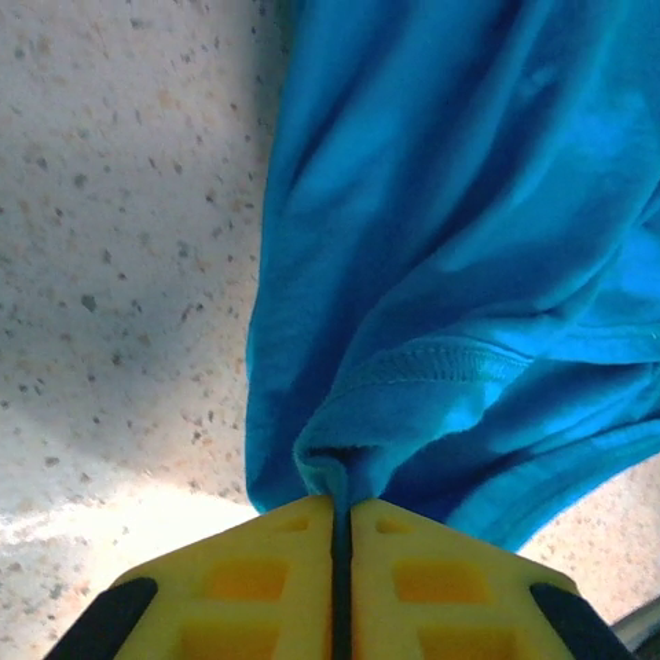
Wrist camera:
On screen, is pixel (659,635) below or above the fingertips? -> below
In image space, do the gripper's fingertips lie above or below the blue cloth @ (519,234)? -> below
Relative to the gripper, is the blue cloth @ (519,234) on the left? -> no
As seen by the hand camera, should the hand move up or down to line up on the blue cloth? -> up
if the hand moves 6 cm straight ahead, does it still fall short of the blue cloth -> yes
